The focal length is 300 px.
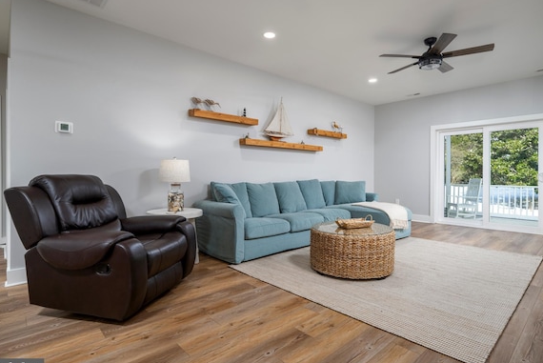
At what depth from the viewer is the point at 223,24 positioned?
3274 mm

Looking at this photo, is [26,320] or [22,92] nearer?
[26,320]

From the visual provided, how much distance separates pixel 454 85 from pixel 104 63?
5.64 meters

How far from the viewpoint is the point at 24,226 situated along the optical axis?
2166 mm

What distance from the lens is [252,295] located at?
2.52 metres

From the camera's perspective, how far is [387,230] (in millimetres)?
3037

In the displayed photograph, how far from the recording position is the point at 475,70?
14.9 ft

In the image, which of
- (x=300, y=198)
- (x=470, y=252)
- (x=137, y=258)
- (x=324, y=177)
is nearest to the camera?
(x=137, y=258)

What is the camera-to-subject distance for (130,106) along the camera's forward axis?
3425mm

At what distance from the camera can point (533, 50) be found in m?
3.77

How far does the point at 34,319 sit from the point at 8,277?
0.94 meters

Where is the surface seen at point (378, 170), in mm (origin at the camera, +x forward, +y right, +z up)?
(7026, 2597, 280)

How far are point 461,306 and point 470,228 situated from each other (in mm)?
3978

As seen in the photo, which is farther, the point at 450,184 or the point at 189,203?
the point at 450,184

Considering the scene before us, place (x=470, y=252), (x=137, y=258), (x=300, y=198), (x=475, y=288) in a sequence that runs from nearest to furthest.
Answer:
(x=137, y=258), (x=475, y=288), (x=470, y=252), (x=300, y=198)

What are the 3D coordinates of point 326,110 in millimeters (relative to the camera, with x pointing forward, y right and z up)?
(5844, 1104, 1413)

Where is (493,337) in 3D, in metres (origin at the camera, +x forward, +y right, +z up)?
(1.80, 1.39, -0.97)

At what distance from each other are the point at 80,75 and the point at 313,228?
2885 millimetres

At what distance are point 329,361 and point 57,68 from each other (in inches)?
137

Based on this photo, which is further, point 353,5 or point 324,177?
point 324,177

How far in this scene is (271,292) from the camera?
2.57m

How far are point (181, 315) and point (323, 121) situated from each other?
4529mm

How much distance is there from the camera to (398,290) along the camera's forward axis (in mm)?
2555
